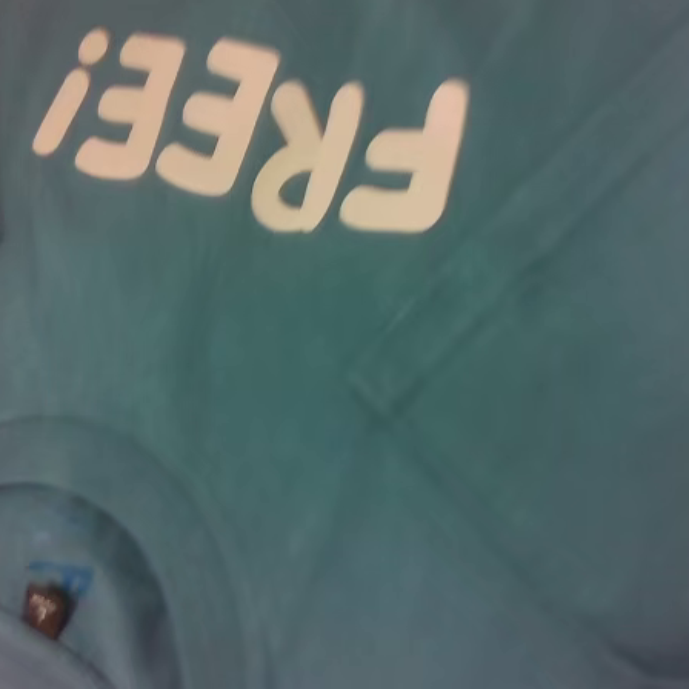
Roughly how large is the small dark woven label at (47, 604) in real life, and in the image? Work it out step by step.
True size ≈ 1.7 cm
Edge pixels: (35, 629), (58, 583)
Apparent size = √((58 - 35)² + (629 - 583)²) = 51 px
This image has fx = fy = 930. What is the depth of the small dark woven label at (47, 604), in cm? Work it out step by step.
Distance from the camera = focal length · true size / apparent size = 930 · 1.7 / 51 = 31.0 cm
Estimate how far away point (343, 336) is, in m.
0.291
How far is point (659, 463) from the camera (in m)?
0.244
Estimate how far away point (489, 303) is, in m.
0.273
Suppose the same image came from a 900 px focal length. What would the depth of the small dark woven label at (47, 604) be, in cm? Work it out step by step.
Distance from the camera = focal length · true size / apparent size = 900 · 1.7 / 51 = 30.0 cm
